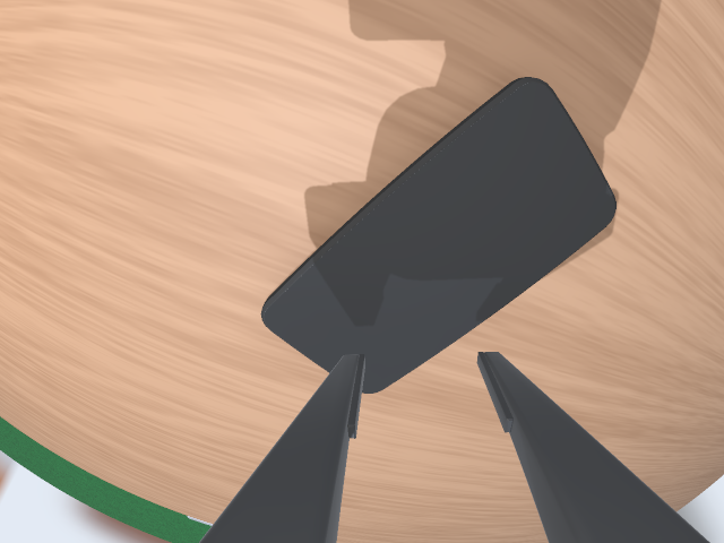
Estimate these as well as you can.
point <147, 390> vs the phone at pixel <448, 239>, which is further away
Answer: point <147, 390>
What's farther from the viewpoint: point <528, 51> or point <303, 378>?
Answer: point <303, 378>
Please report the distance between the lens and point <257, 358>. Give it in centimeters. Leave out the unit.
Answer: 18.3
What depth does the camera see point <608, 217> at in centimeters? Leave out the unit.
Answer: 12.9
What's the distance to point <379, 413> from the camera position in centimeters? Leave out the unit.
Answer: 20.2
what depth is point <695, 63> at
Give it in centimeters. Leave out the unit.
Answer: 9.5
